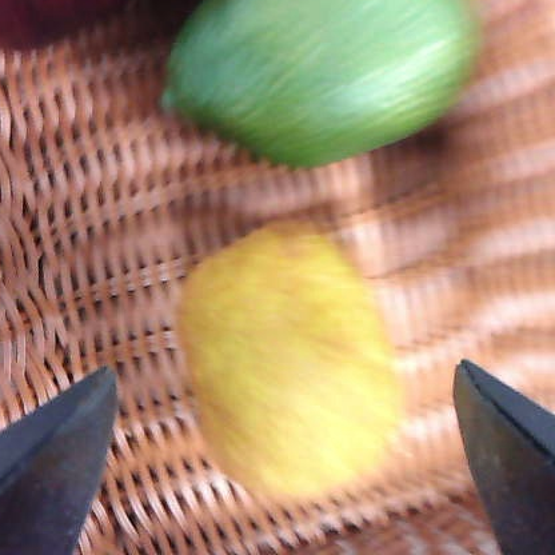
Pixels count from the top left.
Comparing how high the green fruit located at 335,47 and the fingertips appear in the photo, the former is higher.
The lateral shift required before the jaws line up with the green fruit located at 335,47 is 1cm right.
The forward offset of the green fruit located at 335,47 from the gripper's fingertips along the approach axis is 5cm.
